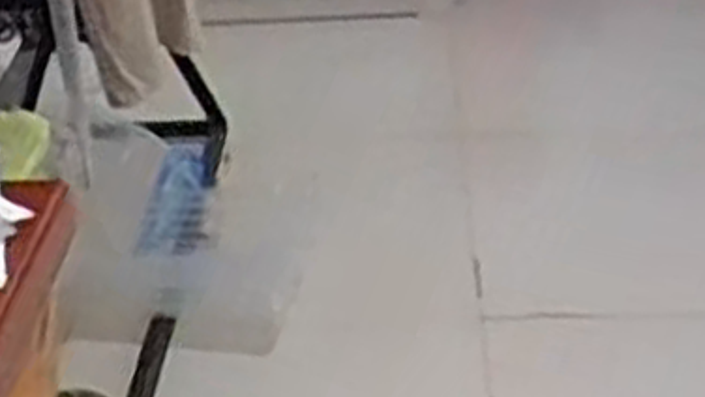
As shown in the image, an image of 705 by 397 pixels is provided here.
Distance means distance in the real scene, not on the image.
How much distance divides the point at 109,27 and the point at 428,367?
0.62 m

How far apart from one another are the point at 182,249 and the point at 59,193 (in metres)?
1.33

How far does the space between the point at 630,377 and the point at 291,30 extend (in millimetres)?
1093

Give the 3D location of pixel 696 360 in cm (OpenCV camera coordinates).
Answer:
(46.1, 21.8, 176.2)

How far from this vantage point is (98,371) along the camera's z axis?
1.71 meters

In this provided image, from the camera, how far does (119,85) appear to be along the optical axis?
5.239ft

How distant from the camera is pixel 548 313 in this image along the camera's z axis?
1.84 metres

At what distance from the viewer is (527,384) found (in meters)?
1.75

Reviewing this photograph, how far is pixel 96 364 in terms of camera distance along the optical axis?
67.48 inches

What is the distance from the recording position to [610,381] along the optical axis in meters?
1.77

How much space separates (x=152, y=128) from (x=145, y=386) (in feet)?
2.11

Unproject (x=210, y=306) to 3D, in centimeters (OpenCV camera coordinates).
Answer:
(-20.5, 15.6, 187.9)

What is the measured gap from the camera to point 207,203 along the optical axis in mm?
2069

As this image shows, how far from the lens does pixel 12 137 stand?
4.073ft

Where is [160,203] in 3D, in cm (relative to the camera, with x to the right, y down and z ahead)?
(-30.1, 0.7, 203.8)

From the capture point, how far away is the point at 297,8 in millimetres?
2615
